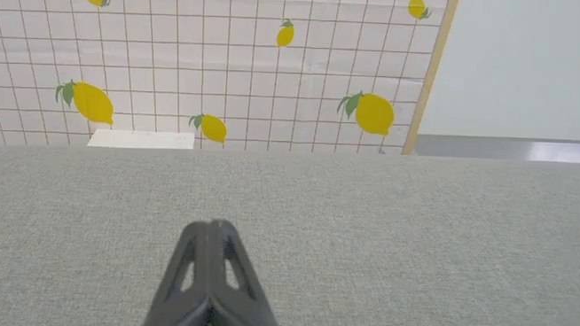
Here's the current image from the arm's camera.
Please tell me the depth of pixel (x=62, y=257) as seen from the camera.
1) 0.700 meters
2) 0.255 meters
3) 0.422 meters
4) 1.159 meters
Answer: 2
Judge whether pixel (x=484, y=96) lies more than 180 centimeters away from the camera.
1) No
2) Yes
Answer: 1
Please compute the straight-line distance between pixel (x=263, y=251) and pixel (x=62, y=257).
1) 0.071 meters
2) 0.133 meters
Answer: 2
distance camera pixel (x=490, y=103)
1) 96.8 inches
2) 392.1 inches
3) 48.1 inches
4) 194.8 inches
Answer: 3
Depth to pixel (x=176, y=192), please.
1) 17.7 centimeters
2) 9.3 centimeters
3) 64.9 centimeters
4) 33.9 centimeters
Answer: 4
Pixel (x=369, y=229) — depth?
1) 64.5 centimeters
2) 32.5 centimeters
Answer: 2
